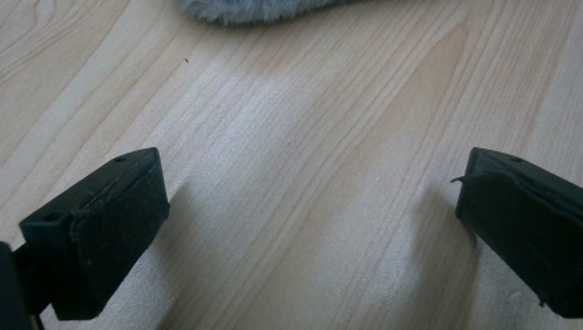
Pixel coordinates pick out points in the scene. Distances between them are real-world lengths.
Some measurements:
Determine the distance from pixel [157, 43] to pixel [363, 226]. Roughly is fine. Don't use digits. Answer: Four inches
how far away is pixel [261, 182] from pixel [182, 99]
Roughly is fine. Don't use digits. Answer: Two inches
Is pixel [363, 226] further away from the camera than pixel [523, 73]? (Y/N) Answer: N
